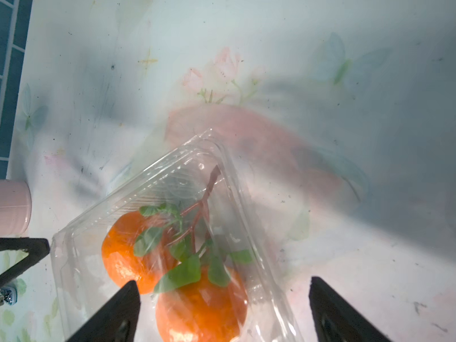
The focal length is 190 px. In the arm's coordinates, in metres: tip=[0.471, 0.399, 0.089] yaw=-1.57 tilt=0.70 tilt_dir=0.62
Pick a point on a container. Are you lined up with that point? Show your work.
Container: pixel (217, 287)
Going straight down, the gripper lands at: (258, 250)
Offset right in the picture ≈ -0.016 m
Offset up in the picture ≈ -0.014 m
Picture right, in the arm's axes = (cos(yaw), sin(yaw)) = (cos(-1.57), sin(-1.57)) = (0.001, -1.000)
Picture up, in the arm's axes = (-sin(yaw), cos(yaw)) = (1.000, 0.001)
Move = offset right × picture right + offset up × picture up = -0.016 × (0.001, -1.000) + (-0.014) × (1.000, 0.001) = (-0.014, 0.016) m
Target = tip + move = (0.471, 0.399) + (-0.014, 0.016) = (0.457, 0.415) m
Distance to move = √((-0.014)² + 0.016²) = 0.021 m
Lined up (within 0.02 m)? 0.021 ≥ 0.02, so no
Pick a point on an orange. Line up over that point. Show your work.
Orange: pixel (126, 267)
Going straight down, the gripper lands at: (258, 250)
Offset right in the picture ≈ -0.084 m
Offset up in the picture ≈ -0.008 m
Picture right, in the arm's axes = (cos(yaw), sin(yaw)) = (cos(-1.57), sin(-1.57)) = (0.001, -1.000)
Picture up, in the arm's axes = (-sin(yaw), cos(yaw)) = (1.000, 0.001)
Move = offset right × picture right + offset up × picture up = -0.084 × (0.001, -1.000) + (-0.008) × (1.000, 0.001) = (-0.008, 0.084) m
Target = tip + move = (0.471, 0.399) + (-0.008, 0.084) = (0.463, 0.483) m
Distance to move = √((-0.008)² + 0.084²) = 0.084 m
Lined up before the move (within 0.02 m)? 0.084 ≥ 0.02, so no
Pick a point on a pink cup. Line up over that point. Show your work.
Pink cup: pixel (2, 213)
Going straight down, the gripper lands at: (258, 250)
Offset right in the picture ≈ -0.398 m
Offset up in the picture ≈ 0.015 m
Picture right, in the arm's axes = (cos(yaw), sin(yaw)) = (cos(-1.57), sin(-1.57)) = (0.001, -1.000)
Picture up, in the arm's axes = (-sin(yaw), cos(yaw)) = (1.000, 0.001)
Move = offset right × picture right + offset up × picture up = -0.398 × (0.001, -1.000) + 0.015 × (1.000, 0.001) = (0.015, 0.398) m
Target = tip + move = (0.471, 0.399) + (0.015, 0.398) = (0.486, 0.797) m
Distance to move = √(0.015² + 0.398²) = 0.398 m
Lined up before the move (within 0.02 m)? 0.398 ≥ 0.02, so no
